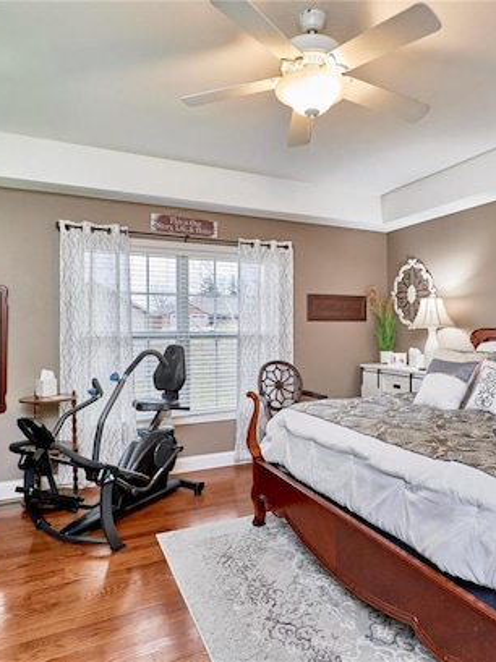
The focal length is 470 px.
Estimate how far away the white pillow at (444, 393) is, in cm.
310.2
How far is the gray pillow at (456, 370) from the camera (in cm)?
319.7
